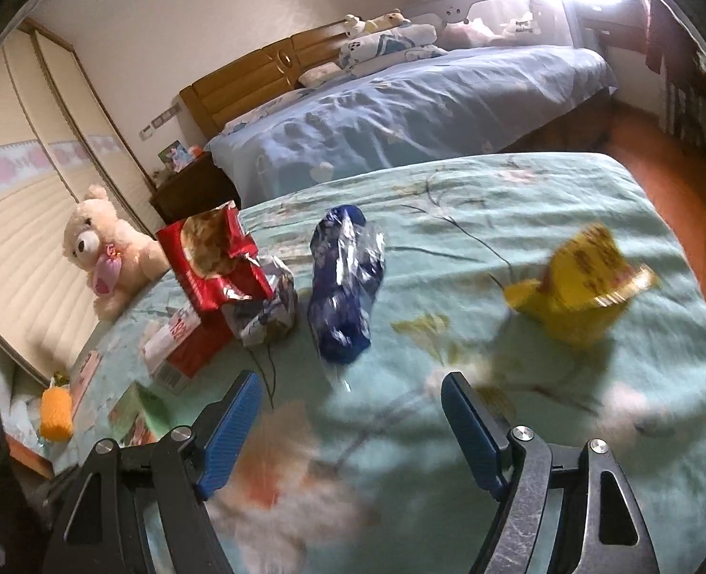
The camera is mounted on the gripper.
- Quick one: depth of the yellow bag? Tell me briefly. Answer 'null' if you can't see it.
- Close to 0.090m.
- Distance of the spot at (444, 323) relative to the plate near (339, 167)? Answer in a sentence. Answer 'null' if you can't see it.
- null
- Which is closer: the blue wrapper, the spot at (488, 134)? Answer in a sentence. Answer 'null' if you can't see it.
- I'd say the blue wrapper.
